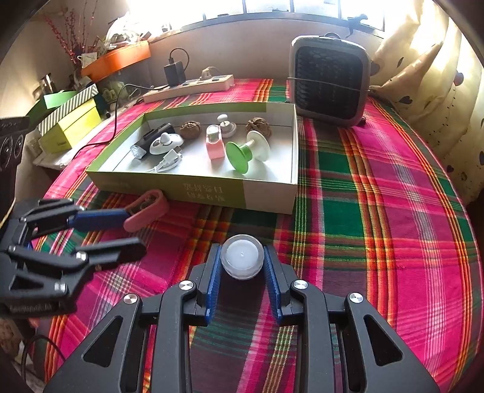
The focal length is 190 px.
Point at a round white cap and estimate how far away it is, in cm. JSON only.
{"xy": [242, 257], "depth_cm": 11.1}
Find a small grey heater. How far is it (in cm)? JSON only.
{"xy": [329, 81], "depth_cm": 18.9}
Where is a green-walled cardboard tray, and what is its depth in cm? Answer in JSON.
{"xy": [266, 196], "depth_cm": 13.6}
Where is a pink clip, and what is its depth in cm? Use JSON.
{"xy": [148, 208], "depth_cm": 14.3}
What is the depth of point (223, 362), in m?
0.084
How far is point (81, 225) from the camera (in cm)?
11.2
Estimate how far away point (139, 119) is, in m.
0.250
